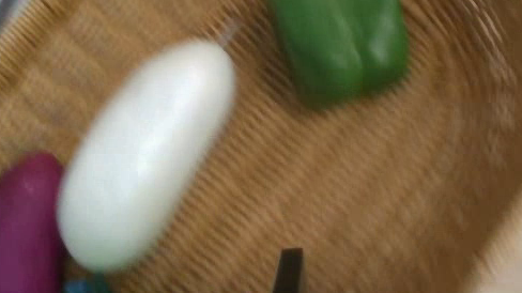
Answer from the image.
To carry something from the white radish over to the pepper @ x=334, y=1, which direction in the camera image does the arm travel, right or left?
Right
Suppose the picture is drawn on a screen starting at its top row. Which shows up first, the pepper @ x=334, y=1 or the white radish?
The pepper
Looking through the camera, which side of the white radish does the pepper @ x=334, y=1 sit on, left or right?
Right
